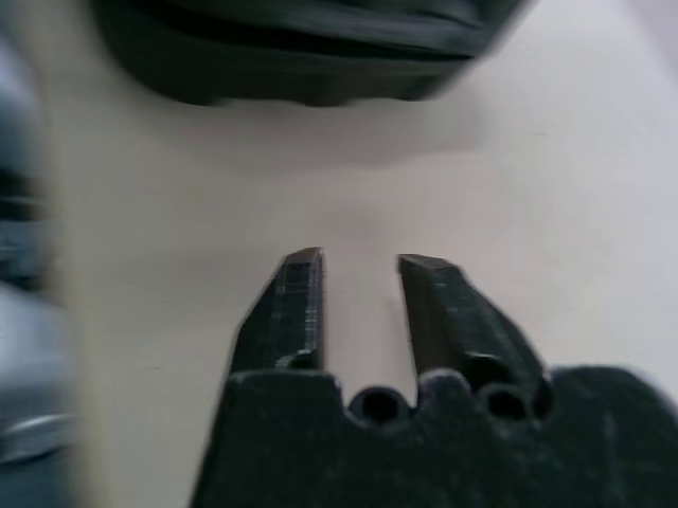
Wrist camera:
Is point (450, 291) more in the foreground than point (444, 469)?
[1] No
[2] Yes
1
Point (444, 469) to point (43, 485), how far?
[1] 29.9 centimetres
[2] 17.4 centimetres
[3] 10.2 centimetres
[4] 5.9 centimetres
3
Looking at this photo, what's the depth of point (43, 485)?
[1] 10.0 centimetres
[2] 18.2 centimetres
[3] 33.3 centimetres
1
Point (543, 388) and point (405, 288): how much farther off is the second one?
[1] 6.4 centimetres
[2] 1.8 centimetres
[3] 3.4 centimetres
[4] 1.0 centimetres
3
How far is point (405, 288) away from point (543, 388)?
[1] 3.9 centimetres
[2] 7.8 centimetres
1
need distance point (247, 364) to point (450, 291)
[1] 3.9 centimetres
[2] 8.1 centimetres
1
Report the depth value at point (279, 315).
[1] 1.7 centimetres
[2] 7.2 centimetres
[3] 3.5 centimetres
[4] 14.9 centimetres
2
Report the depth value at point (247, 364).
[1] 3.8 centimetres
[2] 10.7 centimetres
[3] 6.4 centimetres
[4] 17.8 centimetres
3
